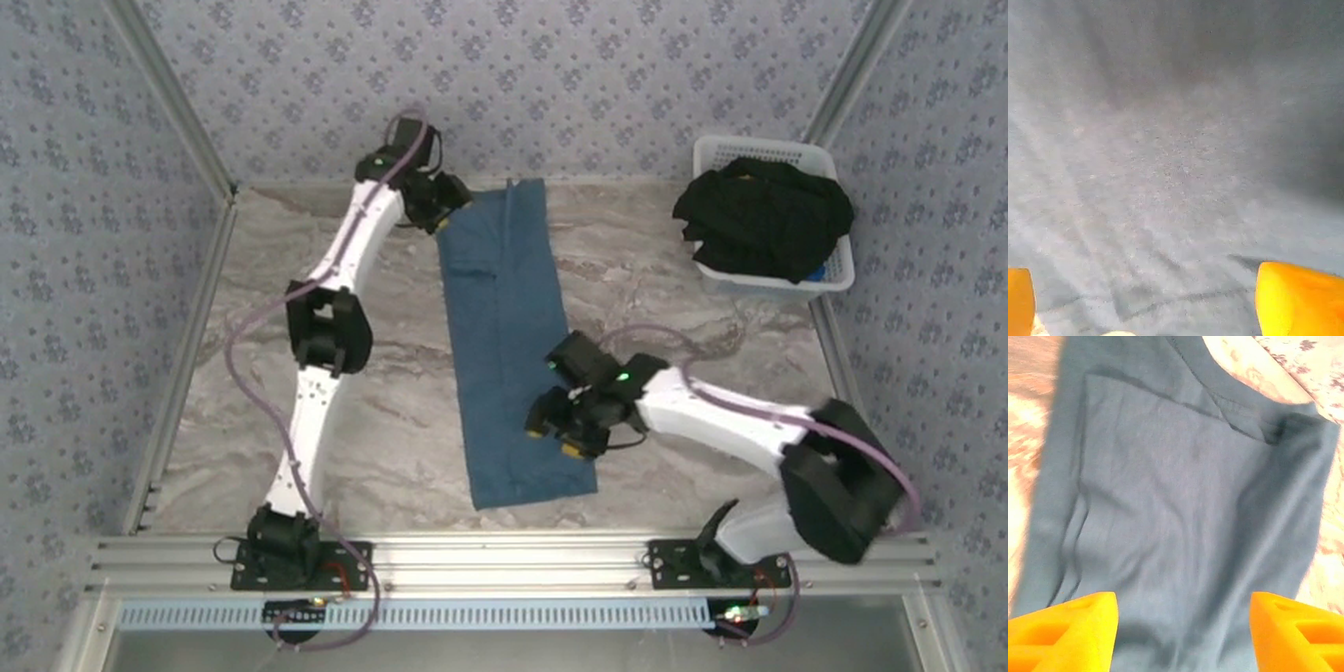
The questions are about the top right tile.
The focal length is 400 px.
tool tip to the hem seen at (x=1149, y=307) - 10.4 centimetres
